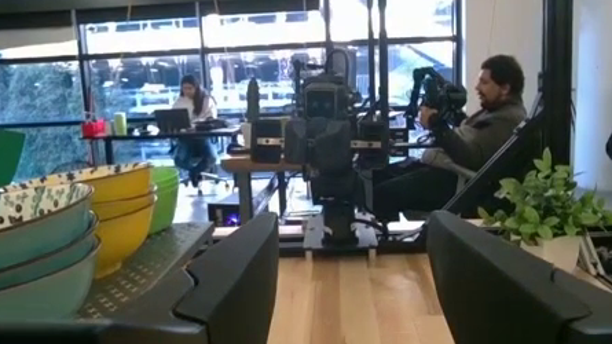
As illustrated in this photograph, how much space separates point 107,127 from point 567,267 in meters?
3.897

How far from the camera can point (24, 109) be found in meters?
4.096

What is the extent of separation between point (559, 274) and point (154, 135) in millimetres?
3826

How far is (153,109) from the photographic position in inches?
158.97

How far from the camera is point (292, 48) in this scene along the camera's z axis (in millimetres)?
3860

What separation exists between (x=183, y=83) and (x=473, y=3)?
2.561m

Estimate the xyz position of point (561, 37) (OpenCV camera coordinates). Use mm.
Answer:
(399, -209, 674)

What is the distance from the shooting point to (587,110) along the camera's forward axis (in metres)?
3.382

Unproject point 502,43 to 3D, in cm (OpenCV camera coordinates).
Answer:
(160.5, -104.9, 355.2)

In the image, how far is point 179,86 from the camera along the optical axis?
398.6 cm

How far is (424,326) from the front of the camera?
0.522 m

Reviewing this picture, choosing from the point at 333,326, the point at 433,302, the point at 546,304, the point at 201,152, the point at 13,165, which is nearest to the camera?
the point at 546,304

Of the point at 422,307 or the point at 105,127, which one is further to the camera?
the point at 105,127

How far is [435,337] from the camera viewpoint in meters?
0.498

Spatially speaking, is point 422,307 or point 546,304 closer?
point 546,304

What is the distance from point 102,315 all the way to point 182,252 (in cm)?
12.3

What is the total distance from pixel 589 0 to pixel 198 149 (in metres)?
3.287

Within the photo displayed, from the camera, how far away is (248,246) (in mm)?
84

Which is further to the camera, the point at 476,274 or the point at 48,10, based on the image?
the point at 48,10

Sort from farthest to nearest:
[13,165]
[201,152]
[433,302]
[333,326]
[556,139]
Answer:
[13,165], [201,152], [556,139], [433,302], [333,326]

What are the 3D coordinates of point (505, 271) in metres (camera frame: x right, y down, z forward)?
(0.033, 0.016, 0.072)

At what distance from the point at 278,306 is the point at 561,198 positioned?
1.312ft

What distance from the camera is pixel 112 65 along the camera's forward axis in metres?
4.004
